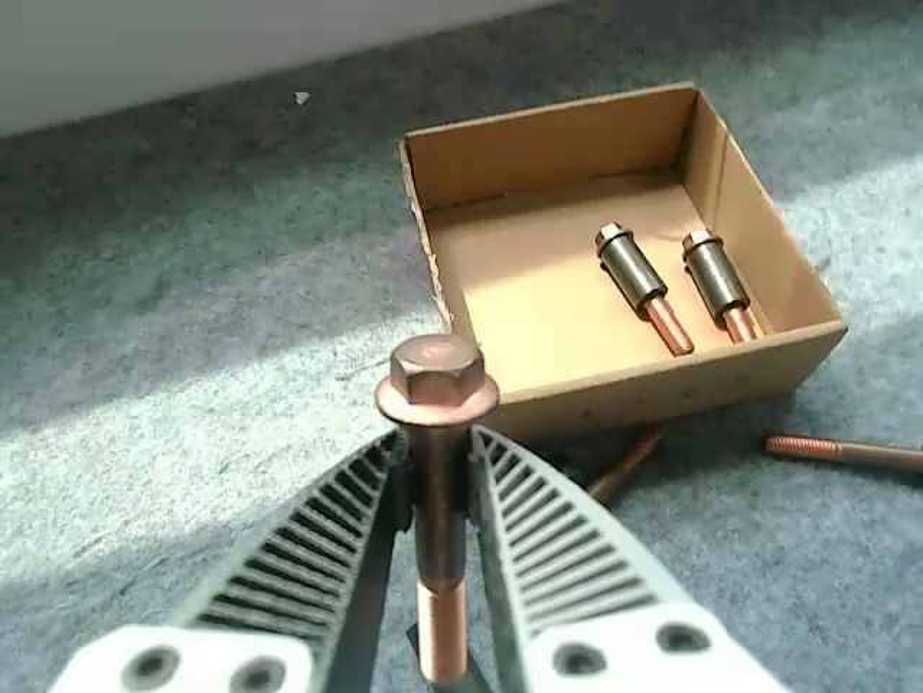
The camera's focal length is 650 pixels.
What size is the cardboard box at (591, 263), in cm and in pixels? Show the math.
Physical size ≈ 16.3 cm
Opposite edges: (438, 298), (781, 222)
Size in the image = √((781 - 438)² + (298 - 222)²) = 351 px
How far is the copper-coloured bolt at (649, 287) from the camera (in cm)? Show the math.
Physical size ≈ 1.8 cm
Opposite edges: (629, 301), (662, 280)
Size in the image = √((662 - 629)² + (301 - 280)²) = 39 px
Distance = focal length · physical size / size in the image = 650 · 1.8 / 39 = 30.0 cm
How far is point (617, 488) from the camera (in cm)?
28.0
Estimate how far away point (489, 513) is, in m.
0.106
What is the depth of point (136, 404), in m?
0.309
